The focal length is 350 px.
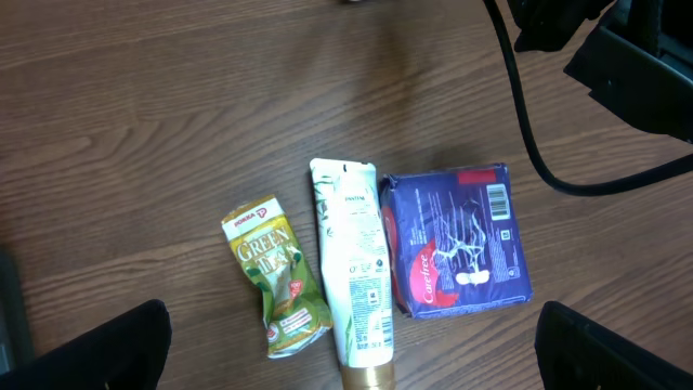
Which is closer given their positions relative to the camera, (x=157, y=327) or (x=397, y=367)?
(x=157, y=327)

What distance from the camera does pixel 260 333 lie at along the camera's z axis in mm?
331

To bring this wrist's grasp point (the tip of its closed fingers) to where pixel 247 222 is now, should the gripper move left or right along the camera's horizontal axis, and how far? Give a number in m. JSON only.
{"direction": "left", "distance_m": 0.085}

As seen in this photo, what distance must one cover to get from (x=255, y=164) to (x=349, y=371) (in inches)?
8.35

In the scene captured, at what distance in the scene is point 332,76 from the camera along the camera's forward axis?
376mm

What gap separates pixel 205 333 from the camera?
1.065ft

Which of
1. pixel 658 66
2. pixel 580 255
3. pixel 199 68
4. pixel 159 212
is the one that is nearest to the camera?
pixel 658 66

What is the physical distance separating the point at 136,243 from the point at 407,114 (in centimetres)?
29.9

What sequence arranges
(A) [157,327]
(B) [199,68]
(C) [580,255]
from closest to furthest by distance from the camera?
(A) [157,327] → (B) [199,68] → (C) [580,255]

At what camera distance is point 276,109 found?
1.192ft

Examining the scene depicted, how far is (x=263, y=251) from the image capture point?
0.298 meters

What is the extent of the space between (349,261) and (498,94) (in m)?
0.257

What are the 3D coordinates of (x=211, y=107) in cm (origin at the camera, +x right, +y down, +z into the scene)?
(-13.8, -9.0, 35.5)

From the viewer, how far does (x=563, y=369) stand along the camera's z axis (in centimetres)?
7.9

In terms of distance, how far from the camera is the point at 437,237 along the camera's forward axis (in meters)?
0.308

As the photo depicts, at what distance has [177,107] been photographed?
35.1cm

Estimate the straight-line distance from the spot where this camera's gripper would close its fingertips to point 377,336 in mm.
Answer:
226

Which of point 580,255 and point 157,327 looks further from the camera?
point 580,255

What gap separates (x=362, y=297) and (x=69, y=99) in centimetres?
33.9

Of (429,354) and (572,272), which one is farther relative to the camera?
(572,272)

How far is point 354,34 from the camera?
1.268ft

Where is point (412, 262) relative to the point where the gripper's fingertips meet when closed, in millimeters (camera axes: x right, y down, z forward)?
(56, 23, 207)

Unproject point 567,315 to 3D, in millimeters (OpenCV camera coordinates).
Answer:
(50, 27, 79)

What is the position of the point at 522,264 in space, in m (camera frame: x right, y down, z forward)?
(0.154, 0.061, 0.309)

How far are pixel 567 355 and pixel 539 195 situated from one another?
354 mm

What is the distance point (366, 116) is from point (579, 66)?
0.233 meters

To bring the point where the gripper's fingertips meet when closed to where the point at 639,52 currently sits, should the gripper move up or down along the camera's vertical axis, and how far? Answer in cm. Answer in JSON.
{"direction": "up", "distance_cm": 9.1}
